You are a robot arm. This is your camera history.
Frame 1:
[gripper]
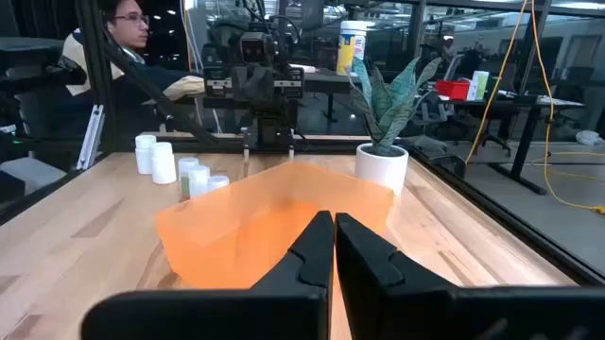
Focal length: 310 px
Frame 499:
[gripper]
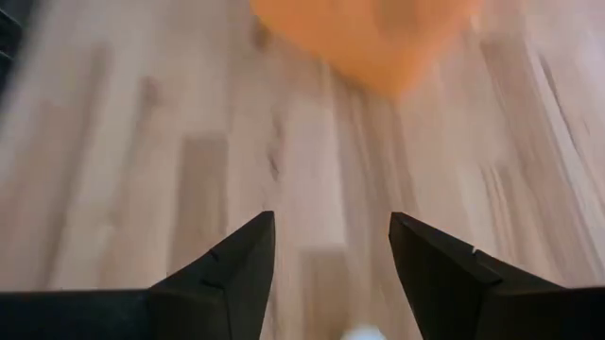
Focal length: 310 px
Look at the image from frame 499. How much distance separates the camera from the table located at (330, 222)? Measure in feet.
0.7 ft
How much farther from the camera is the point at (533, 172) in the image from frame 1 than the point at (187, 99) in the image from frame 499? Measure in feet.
9.4 ft
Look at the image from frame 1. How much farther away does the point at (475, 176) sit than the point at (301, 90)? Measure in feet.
8.0 ft
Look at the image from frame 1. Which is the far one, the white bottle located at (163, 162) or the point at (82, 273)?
the white bottle located at (163, 162)
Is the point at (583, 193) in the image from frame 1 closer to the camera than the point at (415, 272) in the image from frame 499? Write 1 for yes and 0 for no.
0
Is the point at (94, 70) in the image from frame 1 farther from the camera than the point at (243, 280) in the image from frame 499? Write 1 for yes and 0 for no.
1
